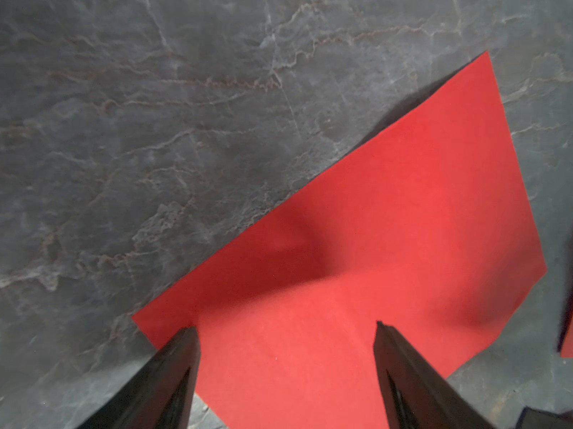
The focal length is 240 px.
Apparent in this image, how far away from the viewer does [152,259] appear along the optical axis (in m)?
0.09

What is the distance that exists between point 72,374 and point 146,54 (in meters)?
0.11

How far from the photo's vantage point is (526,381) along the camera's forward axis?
0.602ft

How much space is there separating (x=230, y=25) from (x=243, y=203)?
0.208 ft

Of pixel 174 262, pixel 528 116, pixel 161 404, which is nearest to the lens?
pixel 161 404

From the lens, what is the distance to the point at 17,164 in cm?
7.5

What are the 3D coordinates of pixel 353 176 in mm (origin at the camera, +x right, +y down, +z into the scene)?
(32, -17, 114)

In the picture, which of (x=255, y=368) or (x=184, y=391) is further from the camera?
(x=255, y=368)

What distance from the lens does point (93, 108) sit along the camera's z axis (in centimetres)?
7.9

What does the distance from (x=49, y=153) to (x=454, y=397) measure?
138mm

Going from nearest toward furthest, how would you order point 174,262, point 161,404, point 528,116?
point 161,404 → point 174,262 → point 528,116

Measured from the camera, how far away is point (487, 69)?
0.424 feet

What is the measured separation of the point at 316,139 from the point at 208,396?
0.12 m

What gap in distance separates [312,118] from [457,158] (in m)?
0.09

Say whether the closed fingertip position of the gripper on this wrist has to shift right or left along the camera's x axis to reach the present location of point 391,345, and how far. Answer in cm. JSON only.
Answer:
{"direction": "right", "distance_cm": 3.7}

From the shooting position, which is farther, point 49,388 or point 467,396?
point 467,396

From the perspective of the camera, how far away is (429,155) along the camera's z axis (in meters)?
0.13

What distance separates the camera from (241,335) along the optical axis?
10.8cm

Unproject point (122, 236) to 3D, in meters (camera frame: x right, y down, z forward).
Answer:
(-0.061, 0.007, 0.088)

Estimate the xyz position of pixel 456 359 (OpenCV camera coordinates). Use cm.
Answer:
(10.6, 8.5, 15.4)

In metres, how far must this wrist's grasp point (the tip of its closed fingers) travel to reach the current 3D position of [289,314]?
0.02

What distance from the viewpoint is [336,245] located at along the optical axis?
0.12 metres

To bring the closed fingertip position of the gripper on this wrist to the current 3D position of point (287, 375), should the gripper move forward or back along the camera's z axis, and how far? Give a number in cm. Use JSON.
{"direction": "forward", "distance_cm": 2.1}

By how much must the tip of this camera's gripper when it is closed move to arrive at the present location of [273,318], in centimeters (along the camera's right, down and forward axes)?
(-0.5, -0.4, 1.5)

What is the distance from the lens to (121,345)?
3.66 inches

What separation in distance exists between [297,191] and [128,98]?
7.1cm

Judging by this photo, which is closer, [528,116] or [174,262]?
[174,262]
